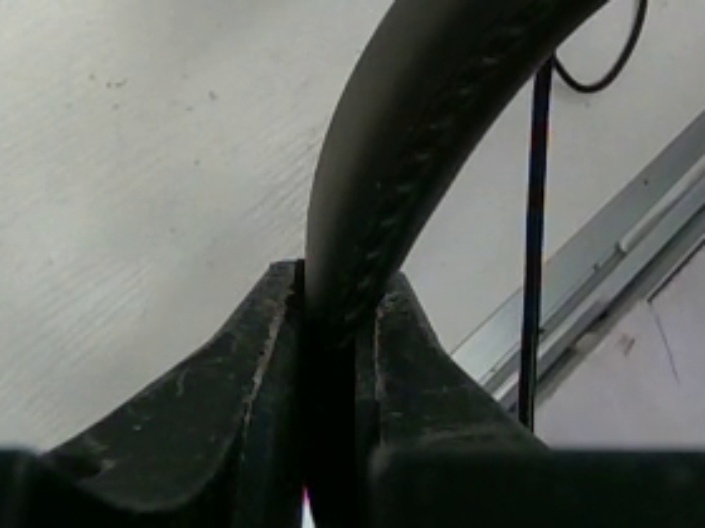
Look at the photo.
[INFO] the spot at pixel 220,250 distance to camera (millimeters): 342
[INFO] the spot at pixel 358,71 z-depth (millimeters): 111
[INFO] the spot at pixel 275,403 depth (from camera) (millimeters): 96
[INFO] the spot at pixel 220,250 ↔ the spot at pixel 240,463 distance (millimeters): 266
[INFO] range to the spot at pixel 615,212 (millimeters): 425
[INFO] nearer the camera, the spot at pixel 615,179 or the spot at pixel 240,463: spot at pixel 240,463
